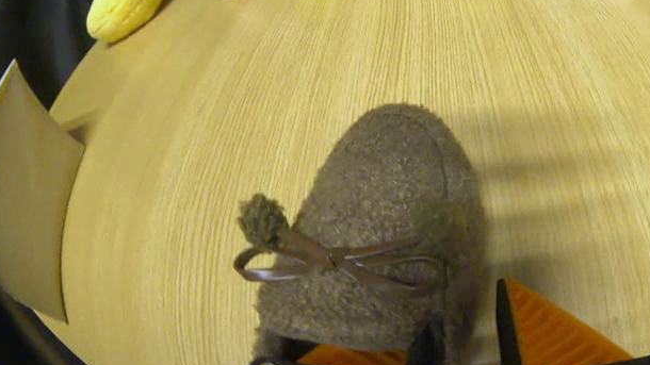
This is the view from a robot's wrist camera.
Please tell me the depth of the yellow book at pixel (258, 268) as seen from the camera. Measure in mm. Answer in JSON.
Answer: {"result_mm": null}
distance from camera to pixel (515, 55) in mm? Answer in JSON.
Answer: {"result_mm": 216}
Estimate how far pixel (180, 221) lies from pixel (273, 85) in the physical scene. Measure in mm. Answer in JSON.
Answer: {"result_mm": 144}
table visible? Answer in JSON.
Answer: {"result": true}
